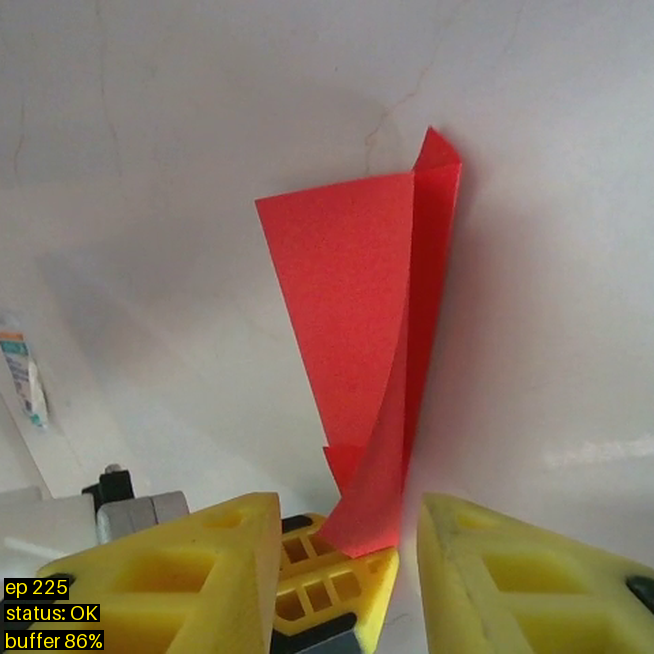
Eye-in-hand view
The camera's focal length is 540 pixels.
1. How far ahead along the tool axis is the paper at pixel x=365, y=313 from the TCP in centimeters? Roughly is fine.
about 9cm
